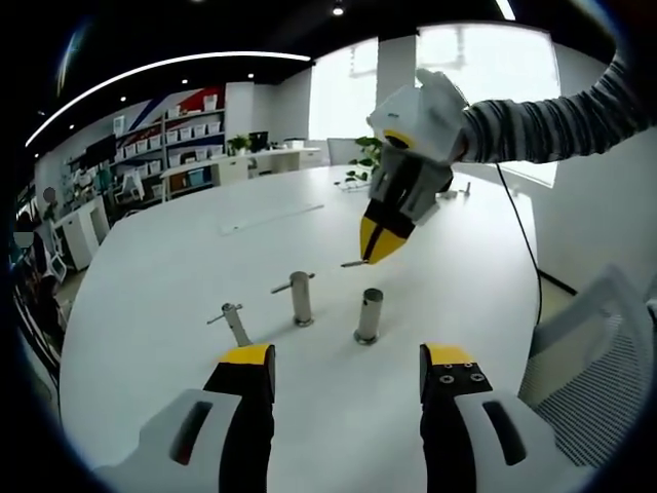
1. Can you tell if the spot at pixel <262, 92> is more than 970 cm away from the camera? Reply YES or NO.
NO
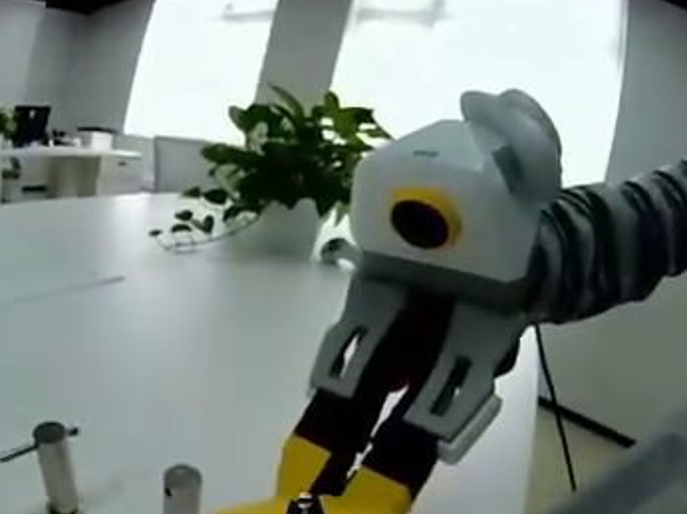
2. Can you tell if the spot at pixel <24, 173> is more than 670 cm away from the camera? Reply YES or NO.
NO
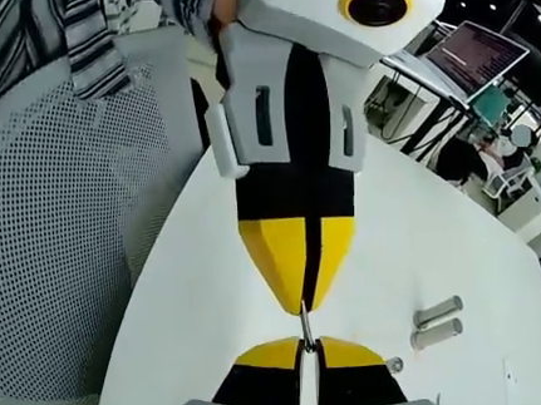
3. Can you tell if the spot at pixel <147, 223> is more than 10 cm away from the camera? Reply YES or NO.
YES
